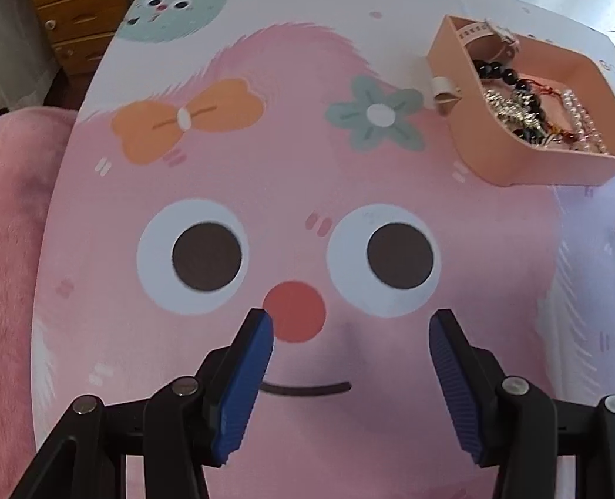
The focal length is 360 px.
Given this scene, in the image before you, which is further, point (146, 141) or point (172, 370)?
point (146, 141)

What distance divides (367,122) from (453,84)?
69 millimetres

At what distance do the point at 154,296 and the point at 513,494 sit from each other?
7.63 inches

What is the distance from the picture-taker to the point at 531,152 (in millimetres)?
190

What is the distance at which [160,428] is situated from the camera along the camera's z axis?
0.067 metres

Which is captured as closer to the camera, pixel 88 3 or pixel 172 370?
pixel 172 370

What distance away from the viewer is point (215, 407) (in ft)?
0.251

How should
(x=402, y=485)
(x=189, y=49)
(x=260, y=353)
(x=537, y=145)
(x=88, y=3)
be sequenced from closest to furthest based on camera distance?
(x=260, y=353) → (x=402, y=485) → (x=537, y=145) → (x=189, y=49) → (x=88, y=3)

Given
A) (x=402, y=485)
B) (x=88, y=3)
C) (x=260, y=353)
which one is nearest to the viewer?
(x=260, y=353)

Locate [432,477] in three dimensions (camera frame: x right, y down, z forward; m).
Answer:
(0.066, 0.133, 0.168)

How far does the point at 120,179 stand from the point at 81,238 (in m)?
0.047

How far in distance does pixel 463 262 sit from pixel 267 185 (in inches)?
5.21

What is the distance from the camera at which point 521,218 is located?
8.84 inches

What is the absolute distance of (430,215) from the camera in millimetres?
221

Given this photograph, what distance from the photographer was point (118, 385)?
17.6 centimetres

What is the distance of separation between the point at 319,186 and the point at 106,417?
17.9 cm

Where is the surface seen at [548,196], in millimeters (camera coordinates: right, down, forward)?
(186, -38, 233)

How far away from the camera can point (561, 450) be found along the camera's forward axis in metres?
0.060

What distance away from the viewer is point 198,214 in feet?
0.695

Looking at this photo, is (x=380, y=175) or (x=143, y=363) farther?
(x=380, y=175)

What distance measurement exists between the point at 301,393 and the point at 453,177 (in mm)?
171

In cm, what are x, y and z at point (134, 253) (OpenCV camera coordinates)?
(-10.5, 0.4, 20.1)

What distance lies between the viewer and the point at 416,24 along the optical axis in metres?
0.288
